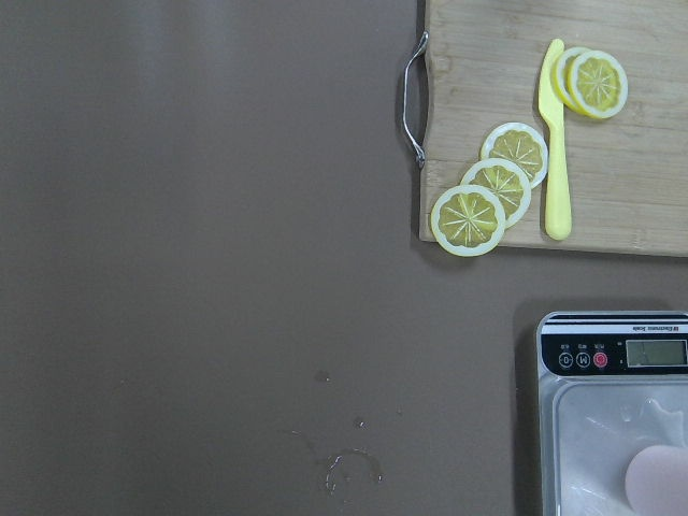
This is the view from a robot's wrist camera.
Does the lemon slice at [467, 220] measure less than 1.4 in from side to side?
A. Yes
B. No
B.
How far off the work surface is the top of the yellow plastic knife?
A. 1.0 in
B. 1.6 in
A.
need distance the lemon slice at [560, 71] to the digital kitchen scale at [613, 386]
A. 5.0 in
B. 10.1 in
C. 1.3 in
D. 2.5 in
B.
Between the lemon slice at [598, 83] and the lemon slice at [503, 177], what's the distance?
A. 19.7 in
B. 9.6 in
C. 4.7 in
C.
